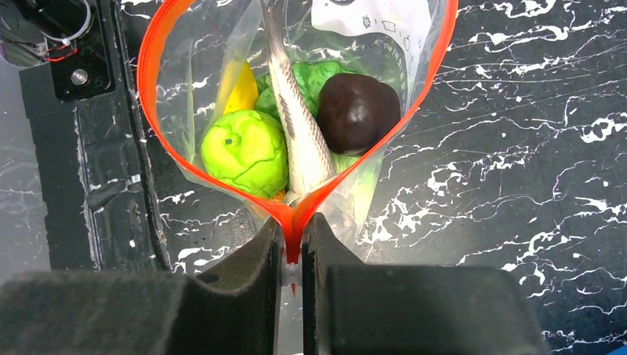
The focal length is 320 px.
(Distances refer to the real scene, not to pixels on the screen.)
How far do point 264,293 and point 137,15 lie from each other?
1.516 ft

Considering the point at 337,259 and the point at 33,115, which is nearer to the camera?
the point at 337,259

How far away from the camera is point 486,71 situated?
384mm

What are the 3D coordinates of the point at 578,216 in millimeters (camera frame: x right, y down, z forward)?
(300, 40, 359)

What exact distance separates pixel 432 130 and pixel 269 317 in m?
0.346

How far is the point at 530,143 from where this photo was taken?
37.1 centimetres

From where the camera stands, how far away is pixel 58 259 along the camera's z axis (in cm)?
36.4

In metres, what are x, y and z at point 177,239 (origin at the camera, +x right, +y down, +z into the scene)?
(-0.156, 0.068, 0.366)

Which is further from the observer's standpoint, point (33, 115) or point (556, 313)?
point (33, 115)

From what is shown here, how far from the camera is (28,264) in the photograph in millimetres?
365

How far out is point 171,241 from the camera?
36.6 cm

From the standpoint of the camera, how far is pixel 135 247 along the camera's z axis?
14.44 inches

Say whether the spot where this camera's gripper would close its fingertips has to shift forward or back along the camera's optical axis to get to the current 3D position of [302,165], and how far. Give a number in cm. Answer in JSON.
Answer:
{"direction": "forward", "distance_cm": 5.2}

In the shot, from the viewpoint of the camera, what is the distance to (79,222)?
369mm

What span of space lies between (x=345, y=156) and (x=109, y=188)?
29.7cm

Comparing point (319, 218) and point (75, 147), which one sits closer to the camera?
point (319, 218)

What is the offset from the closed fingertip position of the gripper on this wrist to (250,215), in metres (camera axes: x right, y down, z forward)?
(-0.064, 0.022, 0.215)

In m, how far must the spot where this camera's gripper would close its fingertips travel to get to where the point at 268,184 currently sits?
0.074

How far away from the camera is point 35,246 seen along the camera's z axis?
0.367 m

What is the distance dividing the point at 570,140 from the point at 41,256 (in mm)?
628

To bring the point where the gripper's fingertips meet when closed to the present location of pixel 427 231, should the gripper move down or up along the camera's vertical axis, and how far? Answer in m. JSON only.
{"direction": "down", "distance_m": 0.040}

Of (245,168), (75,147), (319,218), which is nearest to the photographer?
(319,218)

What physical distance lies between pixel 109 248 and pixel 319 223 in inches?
13.61

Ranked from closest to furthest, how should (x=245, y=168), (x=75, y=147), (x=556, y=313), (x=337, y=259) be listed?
(x=337, y=259)
(x=245, y=168)
(x=556, y=313)
(x=75, y=147)

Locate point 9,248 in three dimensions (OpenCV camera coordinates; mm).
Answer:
(-353, 79, 368)

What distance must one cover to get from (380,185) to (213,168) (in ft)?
0.691

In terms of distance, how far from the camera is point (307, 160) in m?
0.199
